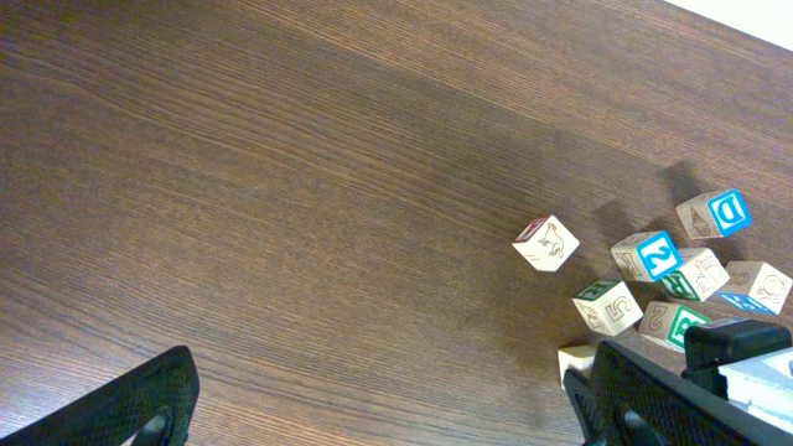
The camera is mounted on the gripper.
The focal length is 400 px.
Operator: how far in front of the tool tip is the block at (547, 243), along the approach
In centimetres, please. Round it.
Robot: 19 cm or so.
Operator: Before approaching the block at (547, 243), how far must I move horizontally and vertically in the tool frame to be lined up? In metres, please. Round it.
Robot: It's 0.11 m right and 0.07 m down in the gripper's frame.
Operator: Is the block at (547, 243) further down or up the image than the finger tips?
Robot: The block at (547, 243) is further up in the image.
